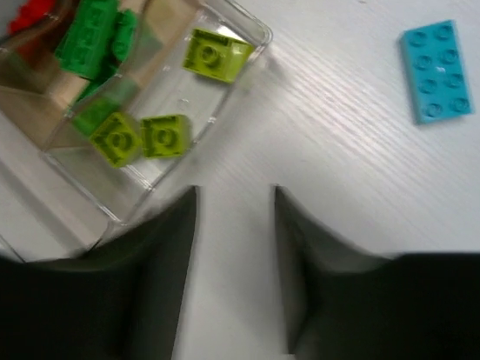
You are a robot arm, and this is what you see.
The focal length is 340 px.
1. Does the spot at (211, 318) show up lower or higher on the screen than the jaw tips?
lower
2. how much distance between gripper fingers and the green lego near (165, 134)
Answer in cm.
13.4 centimeters
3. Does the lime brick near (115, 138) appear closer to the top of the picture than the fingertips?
yes
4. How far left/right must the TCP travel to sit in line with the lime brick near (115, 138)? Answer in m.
0.101 meters to the left
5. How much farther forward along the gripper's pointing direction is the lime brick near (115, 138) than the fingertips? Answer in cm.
9.9 centimeters
